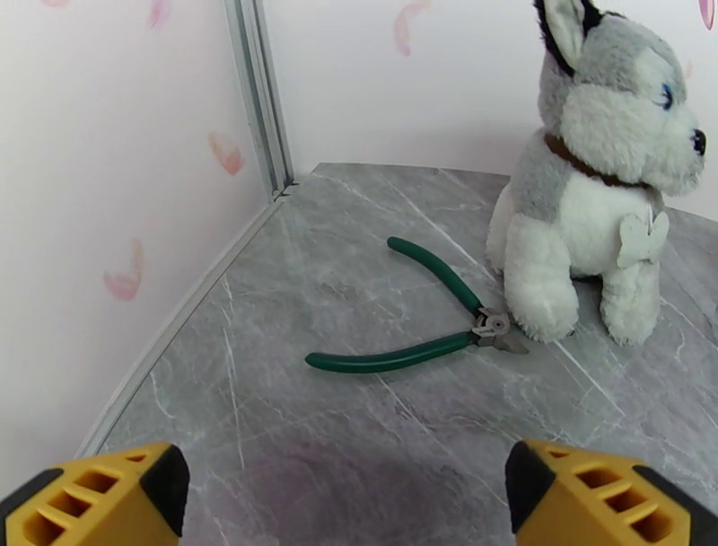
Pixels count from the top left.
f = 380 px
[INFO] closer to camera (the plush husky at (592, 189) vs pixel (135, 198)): the plush husky at (592, 189)
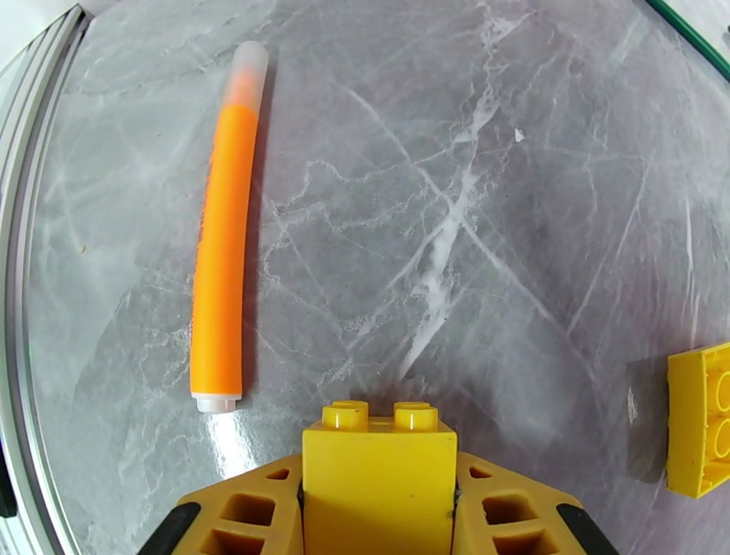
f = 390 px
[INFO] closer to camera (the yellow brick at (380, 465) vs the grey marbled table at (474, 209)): the yellow brick
